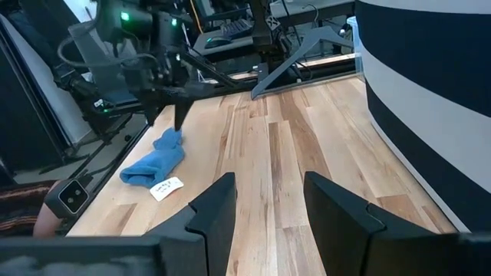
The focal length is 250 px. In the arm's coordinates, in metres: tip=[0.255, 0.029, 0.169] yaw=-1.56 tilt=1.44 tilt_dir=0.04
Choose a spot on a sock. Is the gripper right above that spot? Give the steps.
Sock: pixel (154, 165)
Spot straight below the gripper: below the picture
Gap right in the picture ≈ -0.217 m
Gap up in the picture ≈ 0.272 m
Picture right, in the arm's axes = (cos(yaw), sin(yaw)) = (cos(-1.56), sin(-1.56)) = (0.011, -1.000)
Picture up, in the arm's axes = (-sin(yaw), cos(yaw)) = (1.000, 0.011)
Move = gap right * picture right + gap up * picture up = -0.217 * (0.011, -1.000) + 0.272 * (1.000, 0.011) = (0.270, 0.220) m
Target = tip + move = (0.255, 0.029) + (0.270, 0.220) = (0.525, 0.249) m
Length of the move = sqrt(0.270^2 + 0.220^2) = 0.348 m
Lined up (within 0.02 m)? 0.348 >= 0.02, so no
